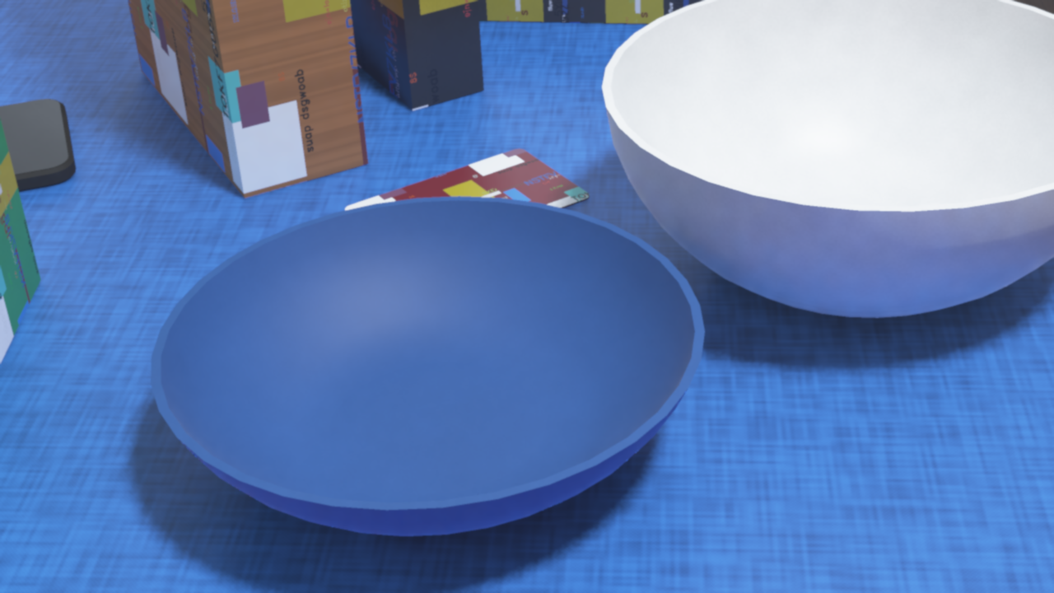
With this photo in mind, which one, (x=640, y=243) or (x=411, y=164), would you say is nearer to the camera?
(x=640, y=243)

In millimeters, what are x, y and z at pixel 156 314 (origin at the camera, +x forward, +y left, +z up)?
(587, 136, -7)

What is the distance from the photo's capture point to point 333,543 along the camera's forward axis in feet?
1.56

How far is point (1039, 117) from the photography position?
0.60 meters

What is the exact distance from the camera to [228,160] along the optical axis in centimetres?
66.3

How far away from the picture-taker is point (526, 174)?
0.66 m

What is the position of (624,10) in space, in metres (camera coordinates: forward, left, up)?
(0.787, -0.048, 0.141)

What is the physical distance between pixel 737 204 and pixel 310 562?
172 mm

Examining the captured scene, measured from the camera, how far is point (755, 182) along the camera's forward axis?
63.1 cm

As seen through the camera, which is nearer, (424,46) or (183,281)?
(183,281)

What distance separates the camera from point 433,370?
0.54 m

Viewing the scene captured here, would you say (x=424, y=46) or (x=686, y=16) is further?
(x=424, y=46)

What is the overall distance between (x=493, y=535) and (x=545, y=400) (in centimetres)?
6.3

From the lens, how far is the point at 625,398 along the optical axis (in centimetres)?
50.7

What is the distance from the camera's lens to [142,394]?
54.4 centimetres

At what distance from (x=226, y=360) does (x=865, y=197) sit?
262 millimetres

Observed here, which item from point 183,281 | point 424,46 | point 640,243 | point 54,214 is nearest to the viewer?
point 640,243

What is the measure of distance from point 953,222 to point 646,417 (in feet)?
0.36

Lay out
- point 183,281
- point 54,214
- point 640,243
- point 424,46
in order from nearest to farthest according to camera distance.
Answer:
point 640,243
point 183,281
point 54,214
point 424,46

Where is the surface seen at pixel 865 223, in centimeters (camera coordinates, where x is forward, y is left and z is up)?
(48.7, -10.3, 2.2)

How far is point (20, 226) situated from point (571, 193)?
214 mm

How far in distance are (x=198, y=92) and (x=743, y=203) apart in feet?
0.91

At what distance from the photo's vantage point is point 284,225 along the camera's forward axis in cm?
63.8
